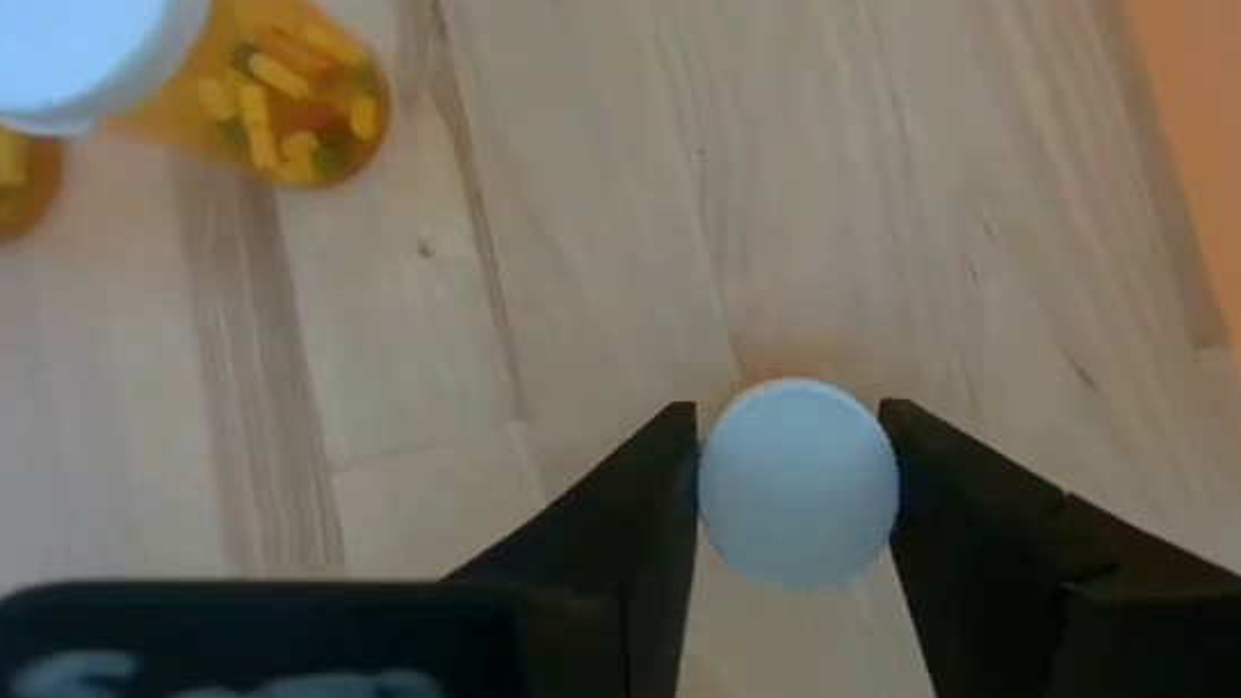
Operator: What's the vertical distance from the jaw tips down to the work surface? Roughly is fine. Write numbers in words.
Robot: Forty-nine millimetres
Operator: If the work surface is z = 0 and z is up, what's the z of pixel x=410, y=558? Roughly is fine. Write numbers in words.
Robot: Zero millimetres
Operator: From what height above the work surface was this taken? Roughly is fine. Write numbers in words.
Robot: One hundred sixty millimetres
